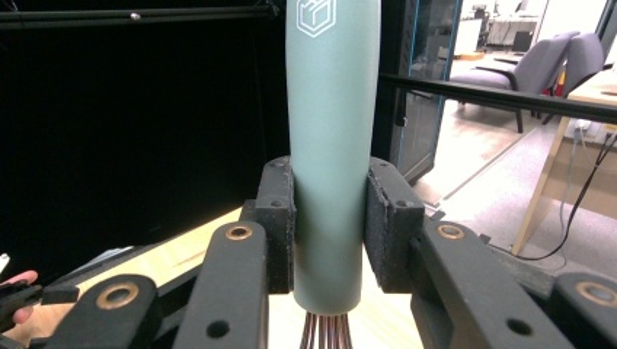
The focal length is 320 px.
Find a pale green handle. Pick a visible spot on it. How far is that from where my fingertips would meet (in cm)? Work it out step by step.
Where the fingertips would meet: at (332, 192), depth: about 11.2 cm
Pale green handle: at (332, 28), depth: about 7.6 cm
Forward = object depth - fingertip depth = 7.6 - 11.2 = -3.6 cm
Right of the fingertips: about -0.3 cm
Down from the fingertips: about -4.2 cm
Straight-line distance = sqrt(forward^2 + right^2 + down^2) = sqrt((-3.6)^2 + (-0.3)^2 + (-4.2)^2) = 5.5 cm
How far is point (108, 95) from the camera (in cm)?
99.9
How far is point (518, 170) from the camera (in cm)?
219.6
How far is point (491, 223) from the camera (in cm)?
169.6
